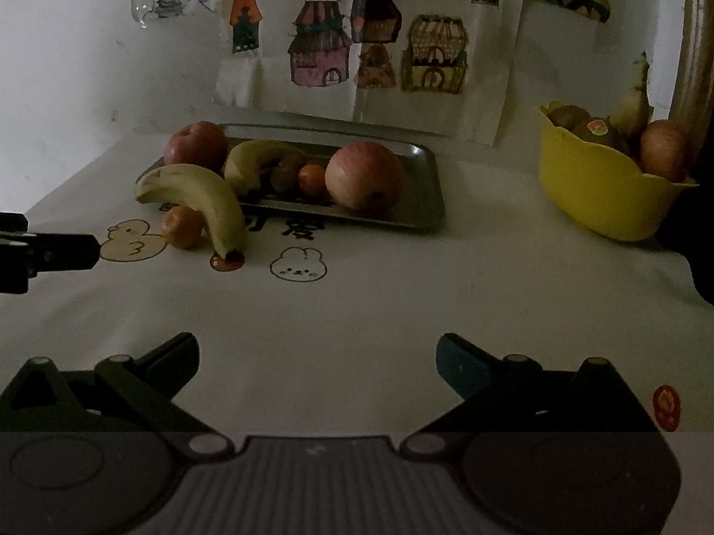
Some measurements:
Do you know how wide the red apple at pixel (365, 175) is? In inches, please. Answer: 2.6 inches
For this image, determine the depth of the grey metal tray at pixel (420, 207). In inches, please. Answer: Estimated at 13.3 inches.
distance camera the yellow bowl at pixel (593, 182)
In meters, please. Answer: It's roughly 0.278 meters from the lens.
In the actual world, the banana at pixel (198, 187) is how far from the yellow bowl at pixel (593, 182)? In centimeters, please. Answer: ~35.9 centimeters
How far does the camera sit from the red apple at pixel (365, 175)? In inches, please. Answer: The camera is 11.5 inches from the red apple at pixel (365, 175).
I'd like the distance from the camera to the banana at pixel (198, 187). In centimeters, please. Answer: Estimated at 28.9 centimeters.
